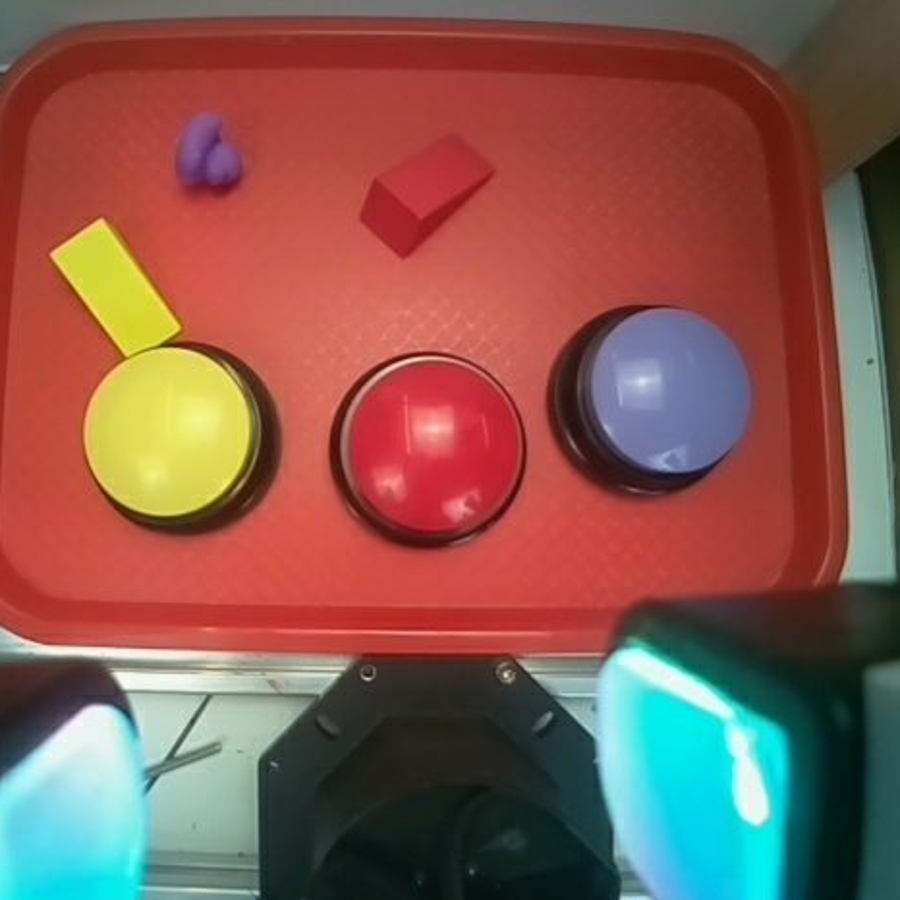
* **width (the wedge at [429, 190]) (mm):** 32
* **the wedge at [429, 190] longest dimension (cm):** 6.2
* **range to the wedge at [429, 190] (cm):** 28.7
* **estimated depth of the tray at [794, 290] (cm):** 29.9
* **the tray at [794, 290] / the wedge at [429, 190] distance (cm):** 18.5
